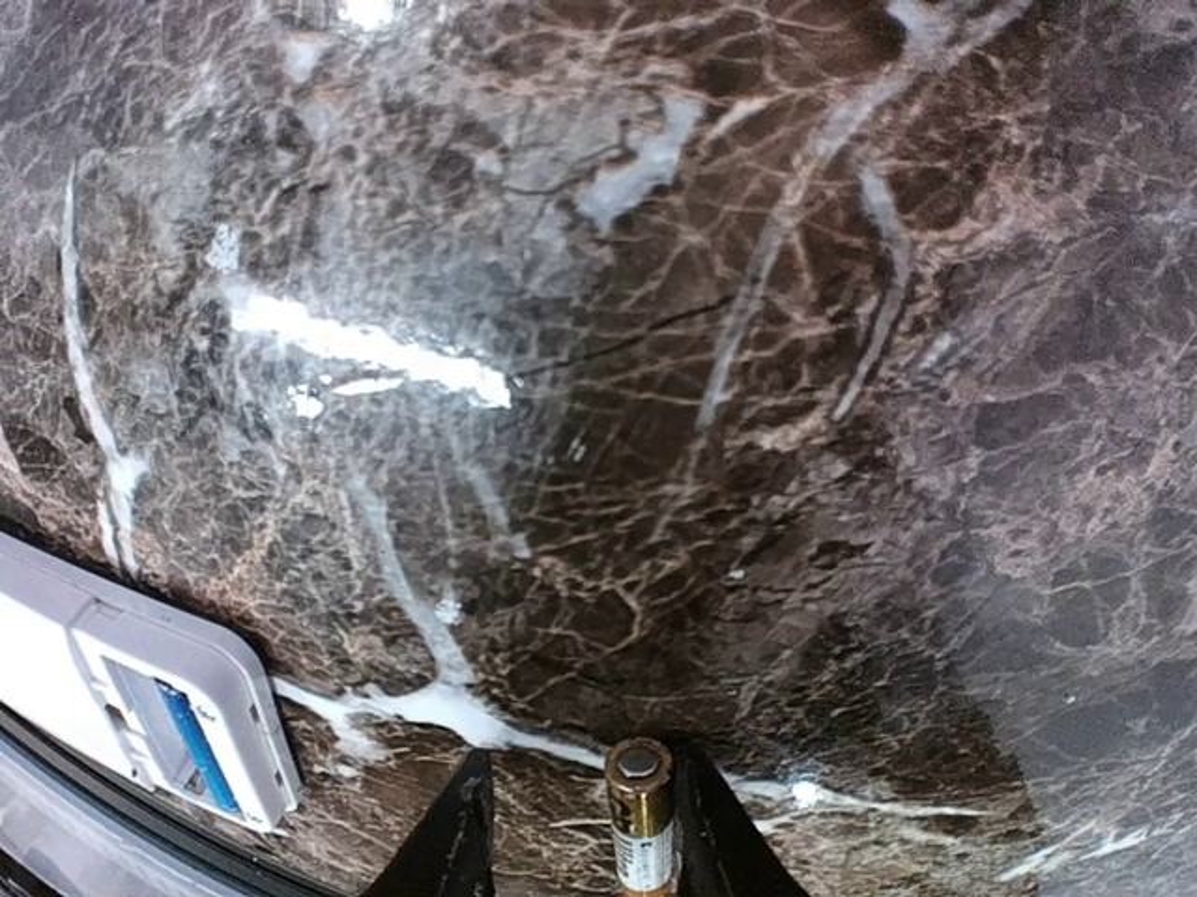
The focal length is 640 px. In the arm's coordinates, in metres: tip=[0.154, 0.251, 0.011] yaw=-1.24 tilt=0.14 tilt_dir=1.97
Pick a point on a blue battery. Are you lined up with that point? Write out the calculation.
Blue battery: at (184, 720)
Spot straight below the gripper: (585, 760)
Offset right in the picture ≈ -0.069 m
Offset up in the picture ≈ 0.005 m
Picture right, in the arm's axes = (cos(yaw), sin(yaw)) = (cos(-1.24), sin(-1.24)) = (0.325, -0.946)
Picture up, in the arm's axes = (-sin(yaw), cos(yaw)) = (0.946, 0.325)
Move = offset right × picture right + offset up × picture up = -0.069 × (0.325, -0.946) + 0.005 × (0.946, 0.325) = (-0.018, 0.067) m
Target = tip + move = (0.154, 0.251) + (-0.018, 0.067) = (0.136, 0.318) m
Length of the move = √((-0.018)² + 0.067²) = 0.069 m
Lined up (within 0.02 m)? 0.069 ≥ 0.02, so no
